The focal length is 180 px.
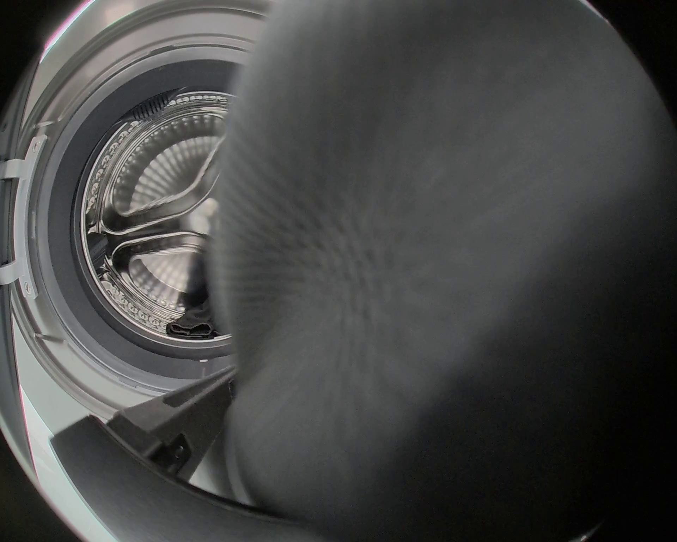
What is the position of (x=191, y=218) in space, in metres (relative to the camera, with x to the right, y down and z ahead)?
(-0.302, -0.106, 0.305)

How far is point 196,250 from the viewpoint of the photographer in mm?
332

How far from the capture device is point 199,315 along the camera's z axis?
278 millimetres

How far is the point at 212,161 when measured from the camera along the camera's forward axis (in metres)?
0.30

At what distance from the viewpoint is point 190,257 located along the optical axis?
0.33m

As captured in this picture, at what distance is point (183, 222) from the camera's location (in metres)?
0.30

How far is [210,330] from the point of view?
0.21 m

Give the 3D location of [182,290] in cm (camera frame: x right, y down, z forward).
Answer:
(-36.0, 4.6, 34.2)

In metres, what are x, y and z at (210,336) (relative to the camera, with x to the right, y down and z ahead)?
(-0.172, 0.088, 0.207)

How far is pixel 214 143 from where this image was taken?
0.30 meters

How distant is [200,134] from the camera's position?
0.905 feet

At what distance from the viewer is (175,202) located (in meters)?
0.28
